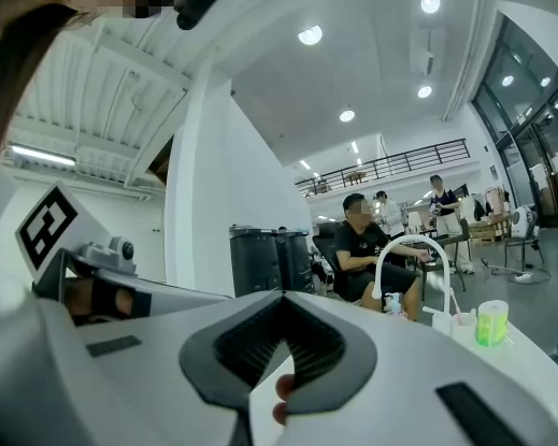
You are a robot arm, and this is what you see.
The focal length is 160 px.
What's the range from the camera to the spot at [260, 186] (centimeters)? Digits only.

265.9

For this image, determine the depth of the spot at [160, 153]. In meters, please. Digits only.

2.288

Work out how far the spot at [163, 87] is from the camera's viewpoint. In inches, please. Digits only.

48.6

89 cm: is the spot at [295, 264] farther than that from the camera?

Yes

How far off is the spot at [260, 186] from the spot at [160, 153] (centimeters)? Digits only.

183.0

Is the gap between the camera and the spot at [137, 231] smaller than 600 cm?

Yes

